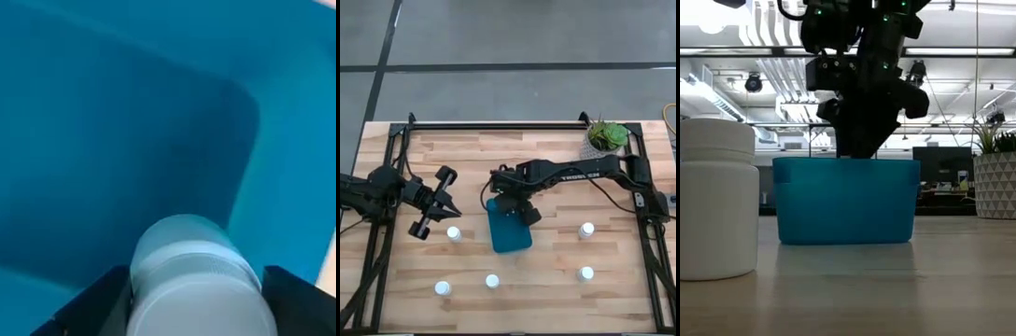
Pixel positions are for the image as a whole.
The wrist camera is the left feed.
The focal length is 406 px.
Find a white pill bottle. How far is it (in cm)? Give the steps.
Position in the image: (199, 327)
Opposite edges: (130, 315), (273, 315)
Apparent size = 273 − 130 = 143 px
Actual size ≈ 3.2 cm
Distance = focal length × actual size ÷ apparent size = 406 × 3.2 ÷ 143 = 9.1 cm
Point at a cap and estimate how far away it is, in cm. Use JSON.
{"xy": [194, 262], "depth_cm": 9.5}
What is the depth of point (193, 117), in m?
0.173
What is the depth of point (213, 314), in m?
0.090
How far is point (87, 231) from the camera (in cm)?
17.3
